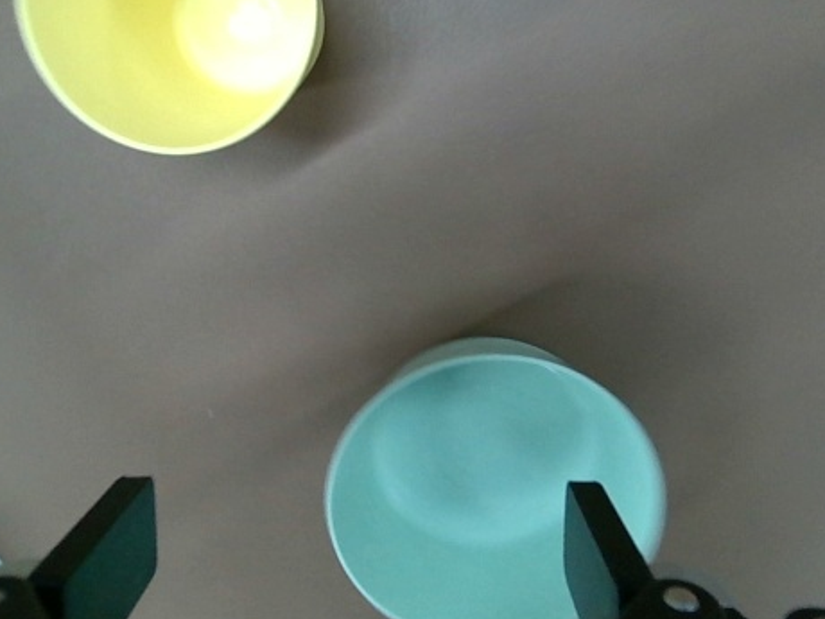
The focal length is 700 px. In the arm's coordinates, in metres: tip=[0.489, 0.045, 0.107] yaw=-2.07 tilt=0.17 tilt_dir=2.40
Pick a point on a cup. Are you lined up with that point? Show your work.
Cup: pixel (456, 463)
Going straight down, the gripper lands at: (392, 315)
Error right in the picture ≈ 0.025 m
Error up in the picture ≈ -0.065 m
Picture right, in the arm's axes = (cos(yaw), sin(yaw)) = (cos(-2.07), sin(-2.07)) = (-0.479, -0.878)
Picture up, in the arm's axes = (-sin(yaw), cos(yaw)) = (0.878, -0.479)
Move = error right * picture right + error up * picture up = 0.025 * (-0.479, -0.878) + (-0.065) * (0.878, -0.479) = (-0.069, 0.009) m
Goal = tip + move = (0.489, 0.045) + (-0.069, 0.009) = (0.420, 0.054) m
Distance to move = sqrt((-0.069)^2 + 0.009^2) = 0.070 m
Lined up (within 0.02 m)? 0.070 >= 0.02, so no
